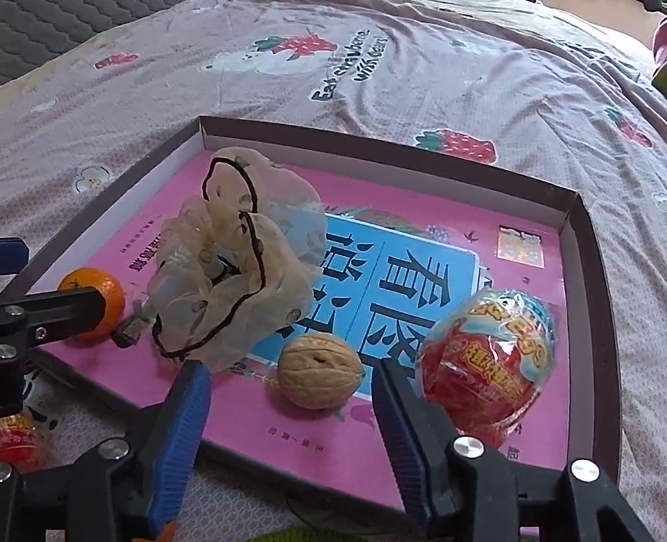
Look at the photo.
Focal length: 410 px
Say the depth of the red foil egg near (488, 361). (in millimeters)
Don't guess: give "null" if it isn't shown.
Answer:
136 millimeters
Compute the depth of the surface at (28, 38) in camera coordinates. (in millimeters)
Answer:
529 millimeters
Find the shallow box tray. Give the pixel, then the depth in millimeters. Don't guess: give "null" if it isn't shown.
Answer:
(592, 278), 201 millimeters
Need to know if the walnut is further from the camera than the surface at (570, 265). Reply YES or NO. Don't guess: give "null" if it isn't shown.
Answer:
NO
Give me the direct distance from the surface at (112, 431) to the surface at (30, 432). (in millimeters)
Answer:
39 millimeters
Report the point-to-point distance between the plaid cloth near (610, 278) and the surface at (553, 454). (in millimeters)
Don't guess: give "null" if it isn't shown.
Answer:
null
